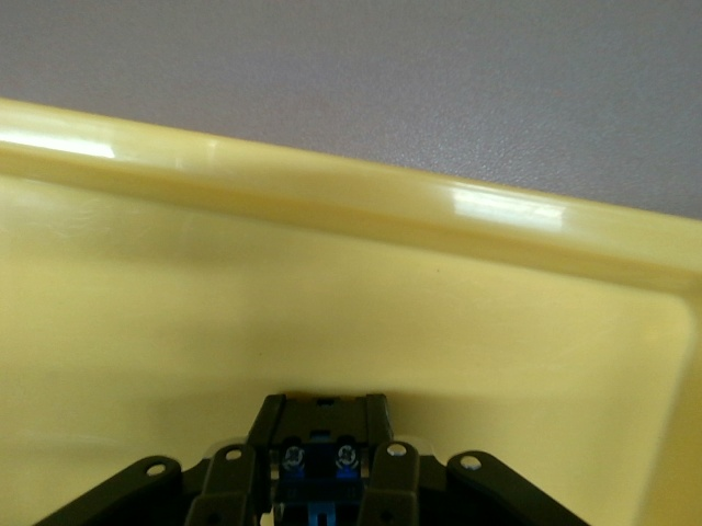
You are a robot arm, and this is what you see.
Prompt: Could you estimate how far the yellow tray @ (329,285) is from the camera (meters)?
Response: approximately 0.152 meters

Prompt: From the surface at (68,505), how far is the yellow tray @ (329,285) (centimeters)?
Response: approximately 9.3 centimeters

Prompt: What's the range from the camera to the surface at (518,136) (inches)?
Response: approximately 5.6 inches

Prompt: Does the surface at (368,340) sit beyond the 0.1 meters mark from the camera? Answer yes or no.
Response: yes

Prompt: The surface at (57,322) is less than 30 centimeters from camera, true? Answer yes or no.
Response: yes

